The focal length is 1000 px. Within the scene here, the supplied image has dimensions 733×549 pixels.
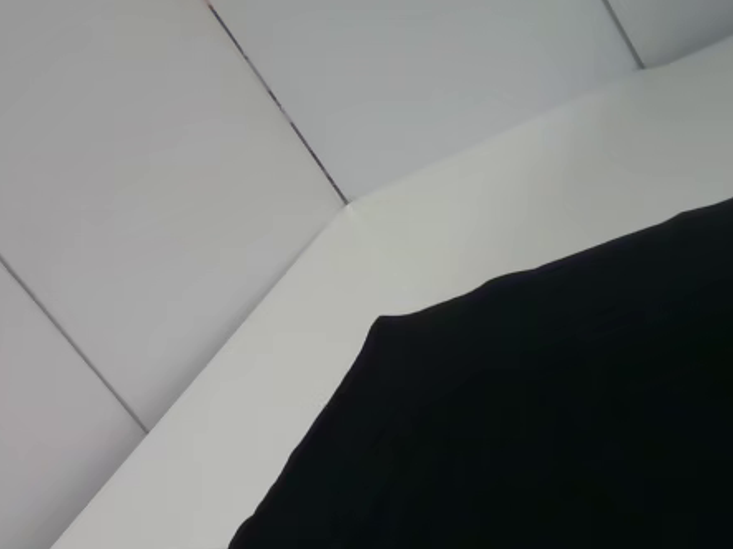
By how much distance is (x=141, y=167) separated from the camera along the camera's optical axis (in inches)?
40.27

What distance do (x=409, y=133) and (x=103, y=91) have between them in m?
0.328

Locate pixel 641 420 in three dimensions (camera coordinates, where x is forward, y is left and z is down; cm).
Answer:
(49.3, -13.3, 7.1)

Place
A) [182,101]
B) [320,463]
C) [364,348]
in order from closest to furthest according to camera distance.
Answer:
1. [320,463]
2. [364,348]
3. [182,101]

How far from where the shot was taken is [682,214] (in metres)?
0.656

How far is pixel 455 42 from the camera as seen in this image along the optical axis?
3.330 ft

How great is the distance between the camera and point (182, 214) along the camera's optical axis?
1.046m

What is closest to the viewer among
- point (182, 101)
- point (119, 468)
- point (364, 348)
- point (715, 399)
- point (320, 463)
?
point (715, 399)

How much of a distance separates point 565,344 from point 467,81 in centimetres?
49.8

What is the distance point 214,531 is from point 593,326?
28.7 cm

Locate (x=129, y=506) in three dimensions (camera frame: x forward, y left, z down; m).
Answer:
(0.814, 0.193, 0.190)

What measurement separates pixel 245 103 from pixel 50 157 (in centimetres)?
25.0

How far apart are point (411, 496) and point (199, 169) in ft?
1.973

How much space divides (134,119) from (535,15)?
0.413 m

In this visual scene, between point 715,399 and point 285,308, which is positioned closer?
point 715,399

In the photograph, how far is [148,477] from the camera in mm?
847

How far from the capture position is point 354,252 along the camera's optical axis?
1.026m

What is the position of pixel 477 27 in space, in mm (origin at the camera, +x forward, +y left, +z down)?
(997, -109, -245)

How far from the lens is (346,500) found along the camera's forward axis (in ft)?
1.959

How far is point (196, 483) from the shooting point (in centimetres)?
76.8

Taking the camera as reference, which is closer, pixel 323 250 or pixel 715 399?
pixel 715 399

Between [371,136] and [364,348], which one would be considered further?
[371,136]

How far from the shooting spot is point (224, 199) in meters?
1.086
